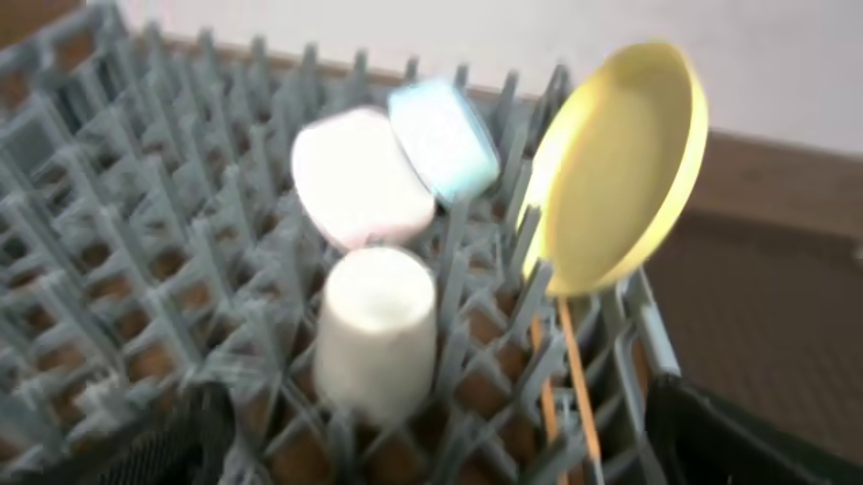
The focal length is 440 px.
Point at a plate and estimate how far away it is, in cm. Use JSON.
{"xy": [620, 160], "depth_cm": 31.1}
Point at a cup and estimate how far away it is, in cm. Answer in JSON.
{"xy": [378, 324], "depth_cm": 21.1}
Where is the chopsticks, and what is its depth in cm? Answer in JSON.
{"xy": [577, 377], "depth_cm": 30.1}
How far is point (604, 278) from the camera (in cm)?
26.0
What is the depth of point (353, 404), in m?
0.243
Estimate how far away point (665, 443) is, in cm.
8.8
